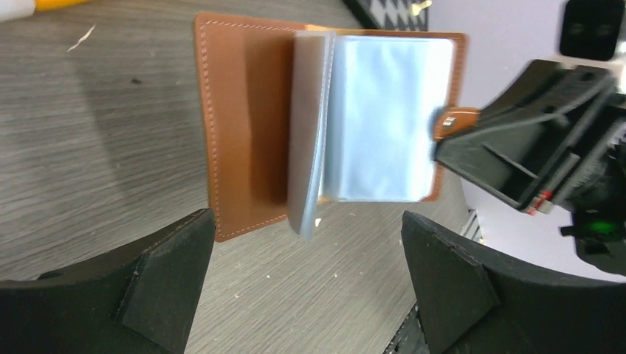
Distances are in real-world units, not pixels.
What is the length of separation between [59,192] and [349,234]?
27.6cm

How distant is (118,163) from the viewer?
199 mm

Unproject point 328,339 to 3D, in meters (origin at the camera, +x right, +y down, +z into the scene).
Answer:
(0.016, 0.164, 0.321)

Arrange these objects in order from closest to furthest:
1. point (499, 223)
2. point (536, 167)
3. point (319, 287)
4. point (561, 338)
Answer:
1. point (561, 338)
2. point (536, 167)
3. point (319, 287)
4. point (499, 223)

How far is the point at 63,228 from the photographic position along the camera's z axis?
173 millimetres

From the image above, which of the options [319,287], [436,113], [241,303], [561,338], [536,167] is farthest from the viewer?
[319,287]

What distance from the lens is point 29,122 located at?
0.555 ft

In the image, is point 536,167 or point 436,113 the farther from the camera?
point 536,167

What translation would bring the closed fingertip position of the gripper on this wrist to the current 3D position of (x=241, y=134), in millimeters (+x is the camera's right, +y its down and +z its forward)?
(-29, -38, -7)

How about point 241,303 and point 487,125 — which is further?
point 241,303

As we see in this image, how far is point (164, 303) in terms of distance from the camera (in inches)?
3.89

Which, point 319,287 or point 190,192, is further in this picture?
point 319,287

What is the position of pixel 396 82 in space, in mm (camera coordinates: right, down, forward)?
(44, -51, 170)

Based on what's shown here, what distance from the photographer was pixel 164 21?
23.5cm

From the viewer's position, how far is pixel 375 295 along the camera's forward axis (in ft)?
1.298

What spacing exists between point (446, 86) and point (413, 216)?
0.086 metres

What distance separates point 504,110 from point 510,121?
0.059ft

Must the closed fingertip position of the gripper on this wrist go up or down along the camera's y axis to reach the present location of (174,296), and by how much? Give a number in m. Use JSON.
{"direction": "down", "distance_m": 0.022}

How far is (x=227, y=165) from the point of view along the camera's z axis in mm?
144

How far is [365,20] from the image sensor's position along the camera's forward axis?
18.06 inches

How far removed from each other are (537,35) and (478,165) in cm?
57.2

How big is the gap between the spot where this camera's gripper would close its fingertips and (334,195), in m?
0.043

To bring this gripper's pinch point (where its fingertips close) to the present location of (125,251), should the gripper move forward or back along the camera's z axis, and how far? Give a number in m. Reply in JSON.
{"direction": "back", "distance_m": 0.056}

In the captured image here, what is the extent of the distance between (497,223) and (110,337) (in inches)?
33.03

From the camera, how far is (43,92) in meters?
0.175

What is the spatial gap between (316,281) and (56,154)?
23.5cm

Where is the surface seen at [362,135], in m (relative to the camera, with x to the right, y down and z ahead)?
(0.028, -0.024, 0.178)
